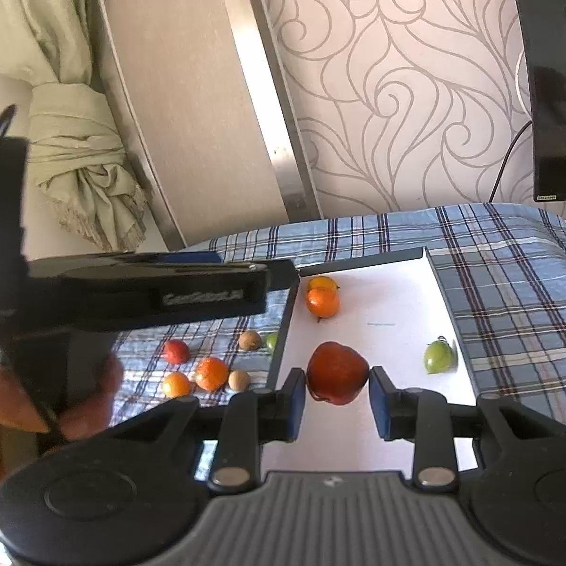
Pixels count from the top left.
Q: To widen the gap between the orange at (212,372) and the red apple, which way in the picture should the orange at (212,372) be slid, left or right?
A: left
Q: Would a gripper moving from the red apple to the orange at (212,372) need to go rightward in the frame?
A: no
Q: If the arm drove the camera straight at either of the red apple or the green fruit at (438,358) at the same speed, which would leave more time to stop before impact?
A: the green fruit
